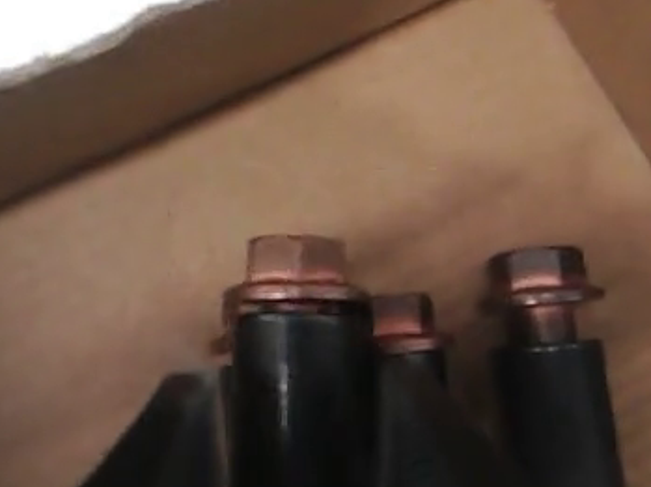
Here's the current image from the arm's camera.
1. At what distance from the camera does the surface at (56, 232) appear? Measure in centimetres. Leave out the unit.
15.3
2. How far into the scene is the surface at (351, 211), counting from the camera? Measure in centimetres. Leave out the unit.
16.0
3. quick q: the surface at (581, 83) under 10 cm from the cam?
nope
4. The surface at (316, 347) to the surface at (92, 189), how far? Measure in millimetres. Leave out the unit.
65
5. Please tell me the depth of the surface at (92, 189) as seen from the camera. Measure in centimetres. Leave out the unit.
15.4
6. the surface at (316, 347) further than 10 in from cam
nope
